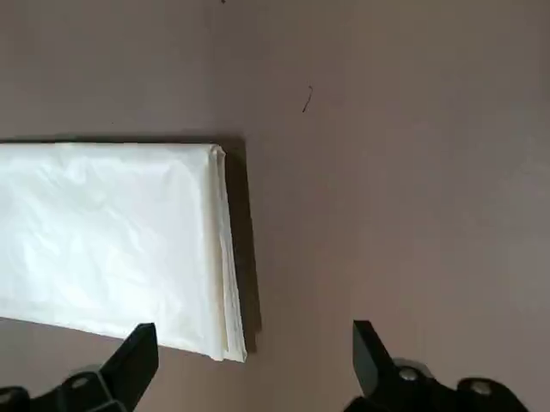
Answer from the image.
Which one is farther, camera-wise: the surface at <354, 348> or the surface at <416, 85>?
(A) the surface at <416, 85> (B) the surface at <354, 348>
A
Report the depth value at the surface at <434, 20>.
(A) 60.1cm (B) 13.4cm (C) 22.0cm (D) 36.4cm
C
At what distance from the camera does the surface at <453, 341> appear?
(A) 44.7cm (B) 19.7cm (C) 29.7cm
C
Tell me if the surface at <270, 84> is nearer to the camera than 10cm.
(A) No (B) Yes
A
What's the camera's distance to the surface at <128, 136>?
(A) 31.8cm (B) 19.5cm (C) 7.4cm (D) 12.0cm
A
